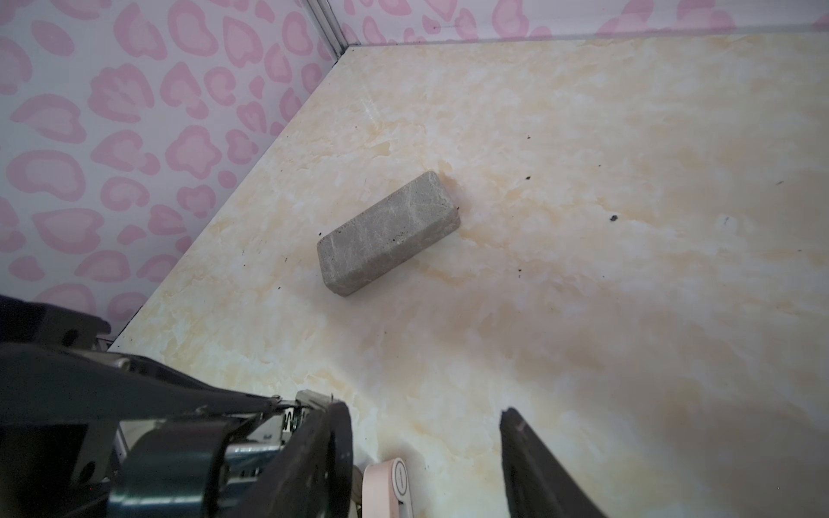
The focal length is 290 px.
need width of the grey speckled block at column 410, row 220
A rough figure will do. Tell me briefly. About 70 millimeters, judging by the image.
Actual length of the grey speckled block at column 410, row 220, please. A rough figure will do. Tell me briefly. Looks like 157 millimeters.
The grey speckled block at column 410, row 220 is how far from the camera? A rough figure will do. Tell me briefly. Around 305 millimeters.
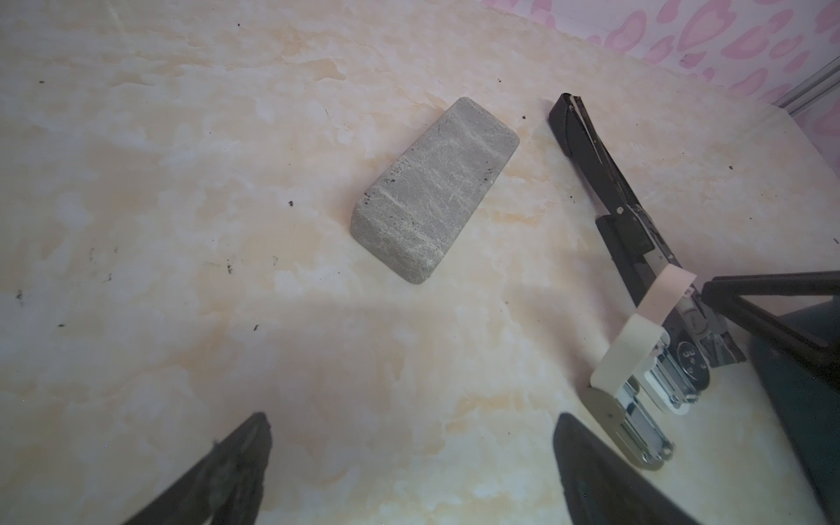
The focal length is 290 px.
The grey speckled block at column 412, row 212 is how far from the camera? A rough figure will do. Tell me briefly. Around 194 millimeters.
